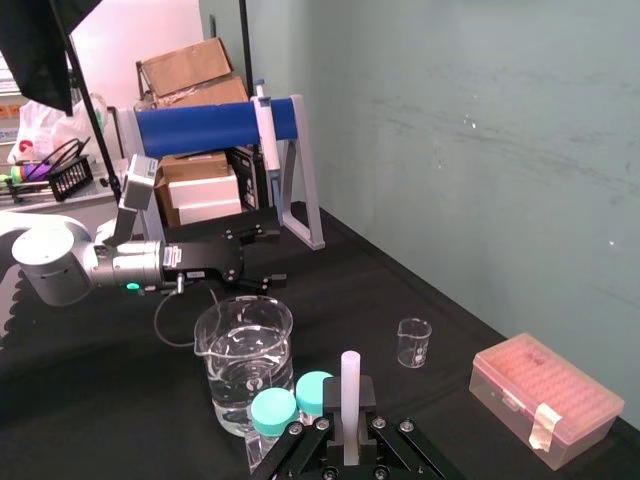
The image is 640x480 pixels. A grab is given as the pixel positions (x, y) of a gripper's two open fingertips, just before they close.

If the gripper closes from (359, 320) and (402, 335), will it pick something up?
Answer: No

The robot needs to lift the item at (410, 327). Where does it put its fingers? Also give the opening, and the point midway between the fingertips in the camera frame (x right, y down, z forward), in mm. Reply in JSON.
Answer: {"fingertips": [[389, 341], [436, 350]], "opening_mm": 60, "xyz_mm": [112, 127, 499]}

